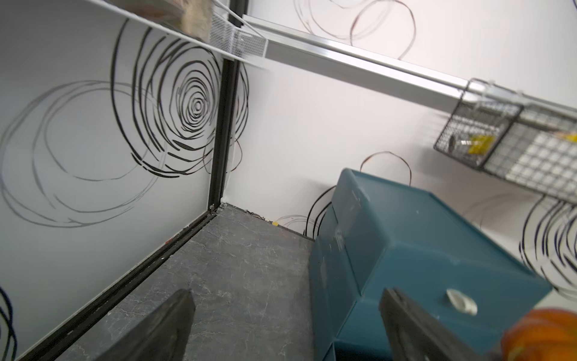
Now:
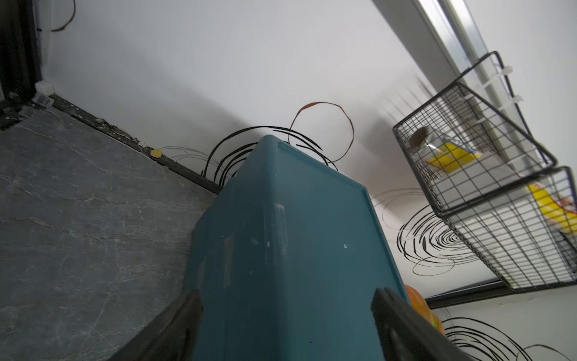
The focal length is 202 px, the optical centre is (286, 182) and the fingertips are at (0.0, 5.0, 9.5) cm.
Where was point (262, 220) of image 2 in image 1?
[353, 197]
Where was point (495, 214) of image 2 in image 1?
[529, 153]
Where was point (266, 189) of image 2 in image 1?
[351, 185]
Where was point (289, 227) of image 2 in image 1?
[369, 195]
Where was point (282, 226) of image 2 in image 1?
[365, 192]
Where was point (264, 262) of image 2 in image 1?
[360, 209]
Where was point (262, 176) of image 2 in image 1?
[347, 184]
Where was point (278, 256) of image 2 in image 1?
[366, 202]
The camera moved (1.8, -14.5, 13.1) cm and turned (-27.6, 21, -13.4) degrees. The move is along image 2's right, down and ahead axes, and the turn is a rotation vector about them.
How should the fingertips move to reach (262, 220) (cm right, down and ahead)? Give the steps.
Same point in image 1: (353, 197)
Lens distortion: small
With the camera's turn undone = (353, 197) rotated by (27.6, -21, 13.4) degrees = (284, 104)
Parallax in y = 104 - 220 = -116 px
Pixels from centre = 104 - 182 = -78 px
Depth = (focal length × move down - pixels from centre × move ahead) / parallax = (202 × (-14.5) - (-78) × 13.1) / (-116) = (-2929 - (-1021.8)) / (-116) = -1907.2 / (-116) = 16.4 cm
Right of the camera ≈ -2.0 cm
Down from the camera ≈ 2.9 cm
From the fingertips = (right, down, depth) - fingertips = (-2.0, 2.9, 16.4) - (0.0, 5.0, 9.5) = (-2.0, -2.1, 6.9) cm
Would the fingertips close on that exact spot? no
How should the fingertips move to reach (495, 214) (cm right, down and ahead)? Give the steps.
Same point in image 1: (529, 153)
Lens distortion: small
With the camera's turn undone = (529, 153) rotated by (27.6, -21, 13.4) degrees = (424, 108)
Parallax in y = 108 - 214 = -106 px
Pixels from centre = 108 - 182 = -74 px
Depth = (focal length × move down - pixels from centre × move ahead) / parallax = (202 × (-14.5) - (-74) × 13.1) / (-106) = (-2929 - (-969.4)) / (-106) = -1959.6 / (-106) = 18.5 cm
Right of the camera ≈ 19.3 cm
Down from the camera ≈ 2.7 cm
From the fingertips = (right, down, depth) - fingertips = (19.3, 2.7, 18.5) - (0.0, 5.0, 9.5) = (19.3, -2.3, 9.0) cm
Would the fingertips close on that exact spot? no
